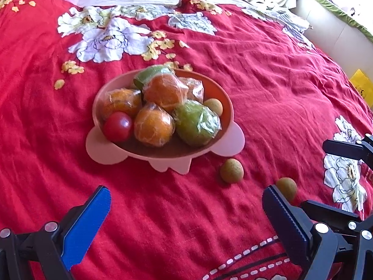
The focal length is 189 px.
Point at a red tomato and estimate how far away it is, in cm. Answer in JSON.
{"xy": [118, 126], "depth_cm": 16.6}
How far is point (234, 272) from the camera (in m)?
0.127
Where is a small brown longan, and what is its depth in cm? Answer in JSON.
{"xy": [213, 105], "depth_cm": 20.8}
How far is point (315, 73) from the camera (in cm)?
32.3
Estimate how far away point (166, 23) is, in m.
0.342
